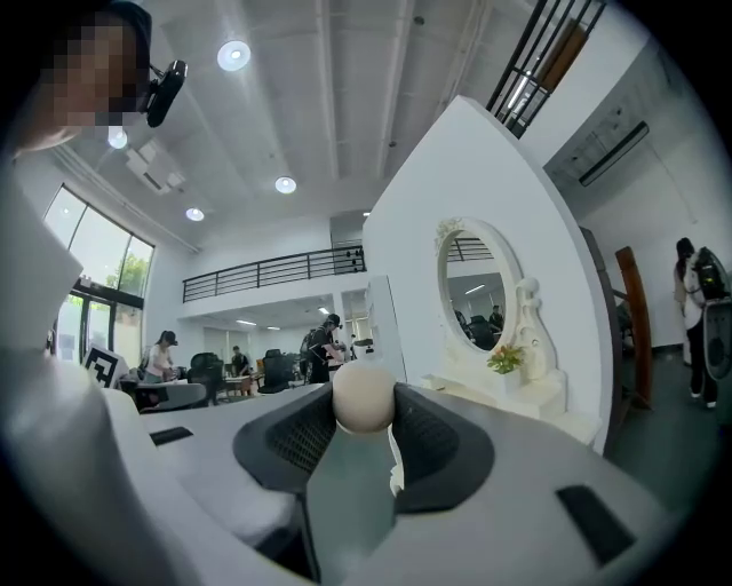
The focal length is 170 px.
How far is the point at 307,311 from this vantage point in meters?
5.393

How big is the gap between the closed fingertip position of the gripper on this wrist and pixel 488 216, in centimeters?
74.6

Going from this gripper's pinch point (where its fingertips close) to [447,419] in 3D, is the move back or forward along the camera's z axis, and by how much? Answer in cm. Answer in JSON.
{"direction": "back", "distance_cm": 4.7}

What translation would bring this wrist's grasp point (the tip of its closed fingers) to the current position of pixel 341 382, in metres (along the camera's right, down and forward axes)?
(-0.008, -0.001, -0.011)

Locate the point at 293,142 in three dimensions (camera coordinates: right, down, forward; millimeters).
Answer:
(-1927, -3999, 3437)

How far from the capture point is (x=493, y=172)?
0.470 metres

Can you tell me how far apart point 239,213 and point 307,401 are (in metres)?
7.222

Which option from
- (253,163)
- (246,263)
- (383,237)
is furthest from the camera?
(246,263)

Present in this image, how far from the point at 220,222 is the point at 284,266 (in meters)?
3.436

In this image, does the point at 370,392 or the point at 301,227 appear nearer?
the point at 370,392

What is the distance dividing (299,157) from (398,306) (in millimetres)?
4923

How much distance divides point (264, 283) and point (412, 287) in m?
4.604

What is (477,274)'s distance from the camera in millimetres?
706

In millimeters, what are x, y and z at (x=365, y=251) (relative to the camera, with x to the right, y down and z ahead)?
(-36, -1157, 4489)

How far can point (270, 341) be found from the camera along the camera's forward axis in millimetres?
5427

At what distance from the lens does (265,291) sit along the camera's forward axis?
4.512 m

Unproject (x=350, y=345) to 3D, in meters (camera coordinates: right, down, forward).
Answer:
(-0.392, 1.217, 4.046)

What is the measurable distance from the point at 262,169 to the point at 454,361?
611.2cm

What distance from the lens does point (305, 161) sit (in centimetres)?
404.2

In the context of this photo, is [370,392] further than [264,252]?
No

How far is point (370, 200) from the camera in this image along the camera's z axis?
5.689m

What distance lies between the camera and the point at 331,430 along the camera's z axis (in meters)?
0.092

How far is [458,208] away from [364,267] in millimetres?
4309

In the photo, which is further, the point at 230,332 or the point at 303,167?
the point at 230,332

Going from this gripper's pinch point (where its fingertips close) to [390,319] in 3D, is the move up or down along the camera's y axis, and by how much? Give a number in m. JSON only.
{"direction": "down", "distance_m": 0.280}

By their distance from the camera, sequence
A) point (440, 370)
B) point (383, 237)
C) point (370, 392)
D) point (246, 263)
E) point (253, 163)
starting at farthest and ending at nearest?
point (246, 263) → point (253, 163) → point (383, 237) → point (440, 370) → point (370, 392)

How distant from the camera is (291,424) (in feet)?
0.200
